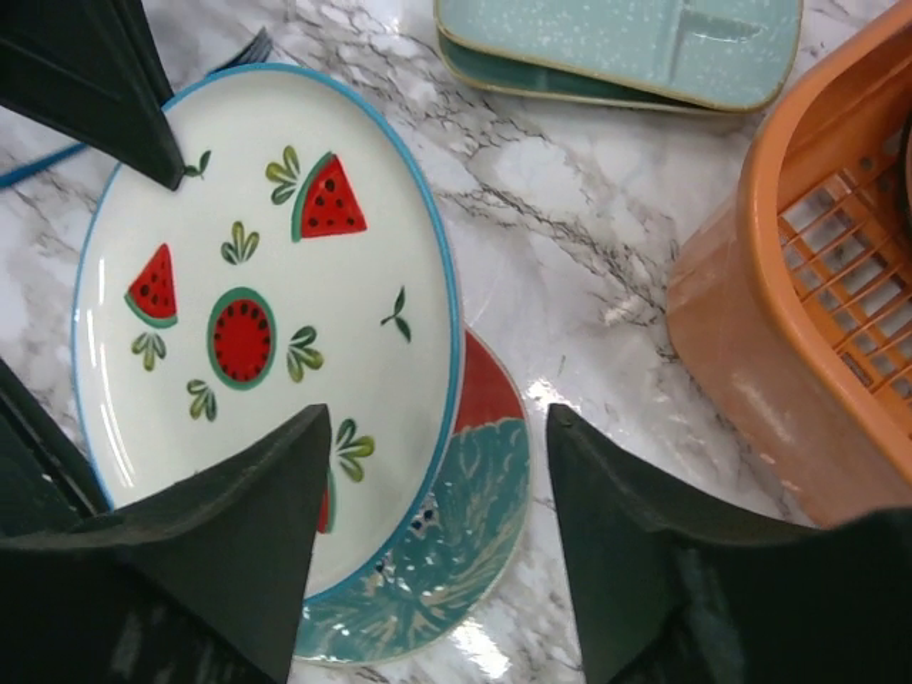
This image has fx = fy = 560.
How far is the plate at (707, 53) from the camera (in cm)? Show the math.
Actual span ≈ 17.6 cm
Edge pixels: (499, 56), (794, 56)
Span in the image = 794 − 499 = 295 px
Distance = focal length × actual span / span in the image = 560 × 17.6 / 295 = 33.4 cm
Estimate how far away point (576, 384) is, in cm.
34.4
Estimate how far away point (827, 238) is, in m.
0.329
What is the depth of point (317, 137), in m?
0.205
